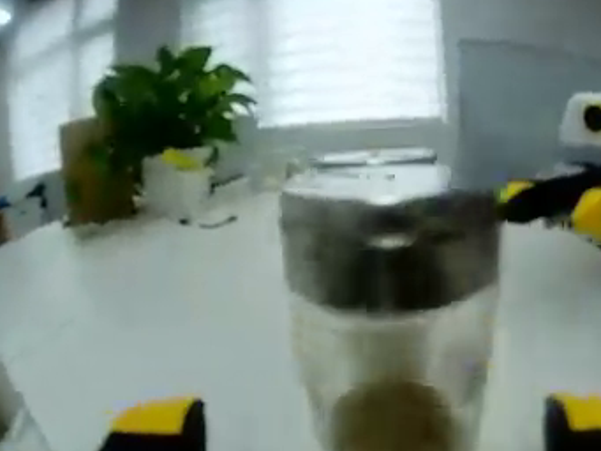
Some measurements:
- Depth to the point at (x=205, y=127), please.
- 788 millimeters.
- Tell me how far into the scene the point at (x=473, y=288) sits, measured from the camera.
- 72 millimeters.
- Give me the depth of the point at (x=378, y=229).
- 70 millimeters.
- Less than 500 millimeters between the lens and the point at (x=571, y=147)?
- Yes.
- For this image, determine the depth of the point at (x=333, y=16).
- 2075 millimeters.
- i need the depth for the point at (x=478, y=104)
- 1801 millimeters.
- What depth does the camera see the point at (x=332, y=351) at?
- 81 millimeters.
